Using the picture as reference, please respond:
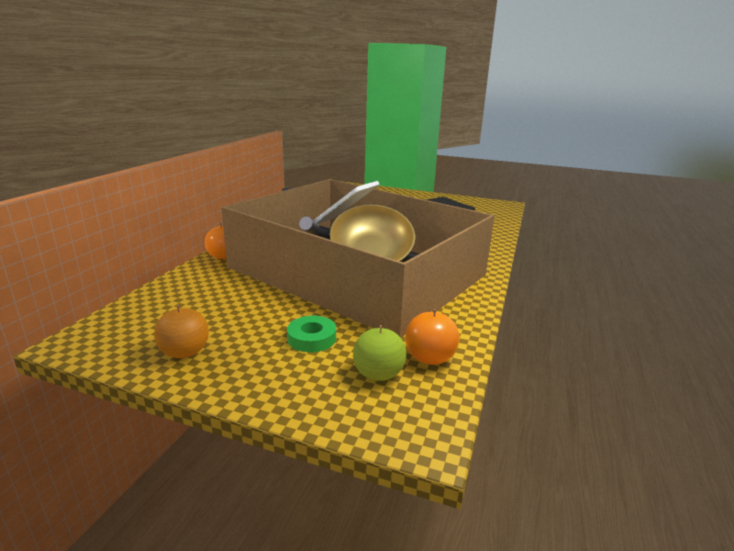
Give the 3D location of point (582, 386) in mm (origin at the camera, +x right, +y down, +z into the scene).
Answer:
(717, 369, 1602)

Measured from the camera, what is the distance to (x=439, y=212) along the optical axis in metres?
0.943

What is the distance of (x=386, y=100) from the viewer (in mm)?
2457

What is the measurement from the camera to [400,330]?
27.77 inches

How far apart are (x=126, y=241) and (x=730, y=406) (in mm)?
1817

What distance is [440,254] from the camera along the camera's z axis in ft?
2.442

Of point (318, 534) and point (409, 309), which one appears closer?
point (409, 309)

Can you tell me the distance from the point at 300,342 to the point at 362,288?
4.98 inches

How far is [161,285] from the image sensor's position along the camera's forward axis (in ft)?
2.790

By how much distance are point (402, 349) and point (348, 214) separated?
0.409 metres

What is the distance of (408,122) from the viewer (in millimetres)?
2462

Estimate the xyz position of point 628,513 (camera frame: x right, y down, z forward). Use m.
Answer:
(0.627, 0.572, 1.155)

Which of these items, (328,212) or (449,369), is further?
(328,212)

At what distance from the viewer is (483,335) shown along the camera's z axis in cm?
72.7

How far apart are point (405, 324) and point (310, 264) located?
186 mm

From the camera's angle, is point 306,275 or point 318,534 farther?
point 318,534

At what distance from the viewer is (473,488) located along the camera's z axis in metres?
1.211
